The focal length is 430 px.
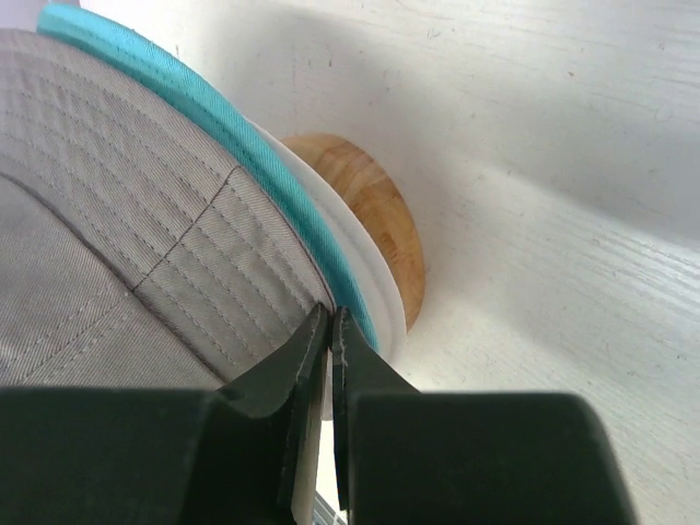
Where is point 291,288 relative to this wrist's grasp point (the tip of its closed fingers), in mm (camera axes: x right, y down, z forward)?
(-14, -10, 0)

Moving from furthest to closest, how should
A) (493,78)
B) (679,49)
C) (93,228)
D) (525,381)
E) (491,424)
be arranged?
(525,381)
(493,78)
(93,228)
(679,49)
(491,424)

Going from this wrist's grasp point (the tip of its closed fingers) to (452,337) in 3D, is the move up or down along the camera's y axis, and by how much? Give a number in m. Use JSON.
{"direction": "down", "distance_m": 0.023}

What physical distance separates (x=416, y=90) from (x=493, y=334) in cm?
13.0

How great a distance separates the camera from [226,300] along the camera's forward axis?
0.153 meters

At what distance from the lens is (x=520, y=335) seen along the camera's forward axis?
21.5 cm

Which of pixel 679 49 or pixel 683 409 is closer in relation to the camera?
pixel 679 49

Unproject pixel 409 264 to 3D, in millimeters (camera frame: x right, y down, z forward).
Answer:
(32, -3, 235)

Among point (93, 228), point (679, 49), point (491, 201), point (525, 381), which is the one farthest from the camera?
point (525, 381)

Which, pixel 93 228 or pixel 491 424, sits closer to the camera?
pixel 491 424

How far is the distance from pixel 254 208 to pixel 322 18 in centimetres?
14.4

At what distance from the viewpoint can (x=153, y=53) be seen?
5.69 inches

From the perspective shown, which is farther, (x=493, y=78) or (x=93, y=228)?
(x=493, y=78)

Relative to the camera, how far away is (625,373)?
0.184 m

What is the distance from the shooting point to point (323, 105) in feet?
0.834

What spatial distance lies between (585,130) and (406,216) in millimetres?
97

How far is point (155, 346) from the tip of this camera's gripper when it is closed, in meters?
0.065

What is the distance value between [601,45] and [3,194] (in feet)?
0.741

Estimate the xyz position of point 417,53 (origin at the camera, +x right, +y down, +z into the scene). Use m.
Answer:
(0.031, -0.101, 0.198)

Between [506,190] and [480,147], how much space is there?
0.076 feet

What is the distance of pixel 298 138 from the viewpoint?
0.842 feet

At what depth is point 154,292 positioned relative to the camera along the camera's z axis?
6.06 inches

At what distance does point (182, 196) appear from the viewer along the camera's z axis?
0.150 meters

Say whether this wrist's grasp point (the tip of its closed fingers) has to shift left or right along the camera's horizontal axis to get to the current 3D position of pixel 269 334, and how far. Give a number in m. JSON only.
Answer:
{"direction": "left", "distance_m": 0.023}

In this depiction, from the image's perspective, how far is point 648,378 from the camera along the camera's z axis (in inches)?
6.99

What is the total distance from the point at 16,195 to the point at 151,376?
0.088 meters

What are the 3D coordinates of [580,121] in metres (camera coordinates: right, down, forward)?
(0.087, -0.056, 0.161)
